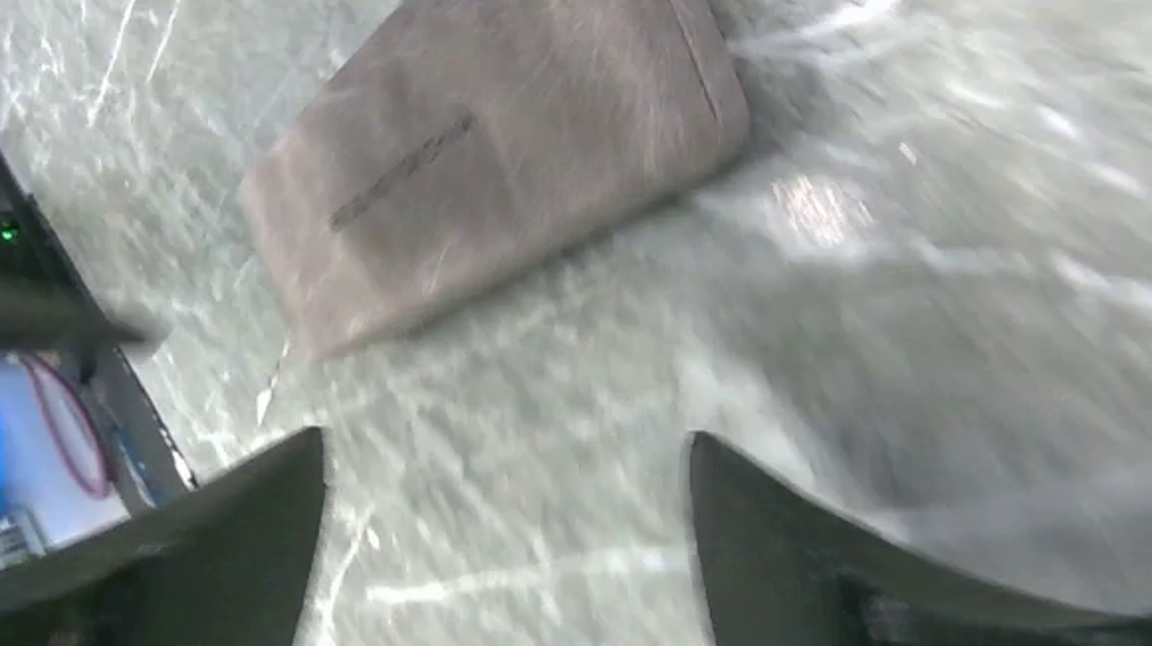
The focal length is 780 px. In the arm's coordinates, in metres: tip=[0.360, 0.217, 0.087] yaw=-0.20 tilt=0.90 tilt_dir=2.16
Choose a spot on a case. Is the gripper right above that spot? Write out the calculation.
Case: pixel (498, 139)
Going straight down, the gripper lands at: (683, 371)
Offset right in the picture ≈ -0.027 m
Offset up in the picture ≈ 0.056 m
Picture right, in the arm's axes = (cos(yaw), sin(yaw)) = (cos(-0.20), sin(-0.20)) = (0.980, -0.199)
Picture up, in the arm's axes = (-sin(yaw), cos(yaw)) = (0.199, 0.980)
Move = offset right × picture right + offset up × picture up = -0.027 × (0.980, -0.199) + 0.056 × (0.199, 0.980) = (-0.015, 0.060) m
Goal = tip + move = (0.360, 0.217) + (-0.015, 0.060) = (0.345, 0.277) m
Length of the move = √((-0.015)² + 0.060²) = 0.062 m
Lined up (within 0.02 m)? 0.062 ≥ 0.02, so no
